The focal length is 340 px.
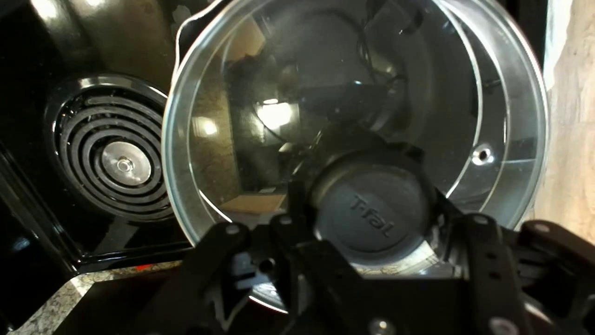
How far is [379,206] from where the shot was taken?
143 millimetres

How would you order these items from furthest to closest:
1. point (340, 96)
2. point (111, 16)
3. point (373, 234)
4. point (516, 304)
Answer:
1. point (111, 16)
2. point (340, 96)
3. point (373, 234)
4. point (516, 304)

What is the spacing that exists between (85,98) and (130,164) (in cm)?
7.8

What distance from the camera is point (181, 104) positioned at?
185 millimetres

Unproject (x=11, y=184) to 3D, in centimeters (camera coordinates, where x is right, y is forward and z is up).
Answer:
(-32.9, 39.1, -1.9)

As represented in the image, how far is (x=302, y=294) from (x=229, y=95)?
0.448ft

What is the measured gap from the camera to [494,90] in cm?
18.8

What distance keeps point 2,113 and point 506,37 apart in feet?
1.522

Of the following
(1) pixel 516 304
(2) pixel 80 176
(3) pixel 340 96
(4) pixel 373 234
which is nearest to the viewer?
(1) pixel 516 304

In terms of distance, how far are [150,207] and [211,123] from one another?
242 millimetres

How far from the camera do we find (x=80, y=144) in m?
0.365

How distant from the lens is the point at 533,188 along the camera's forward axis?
18.7cm

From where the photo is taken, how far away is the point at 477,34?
0.177 m

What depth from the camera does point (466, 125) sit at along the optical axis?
0.200 metres

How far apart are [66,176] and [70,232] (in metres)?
0.096

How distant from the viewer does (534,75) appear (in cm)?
17.4

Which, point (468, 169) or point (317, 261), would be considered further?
point (468, 169)

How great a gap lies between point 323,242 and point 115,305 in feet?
1.596

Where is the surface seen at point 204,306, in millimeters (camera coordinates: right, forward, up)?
(-24, 85, -34)

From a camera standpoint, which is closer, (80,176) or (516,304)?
(516,304)

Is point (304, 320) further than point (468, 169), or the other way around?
point (468, 169)

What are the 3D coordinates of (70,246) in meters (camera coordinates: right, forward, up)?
(-0.301, 0.450, -0.103)

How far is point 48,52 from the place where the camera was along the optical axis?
0.332 m
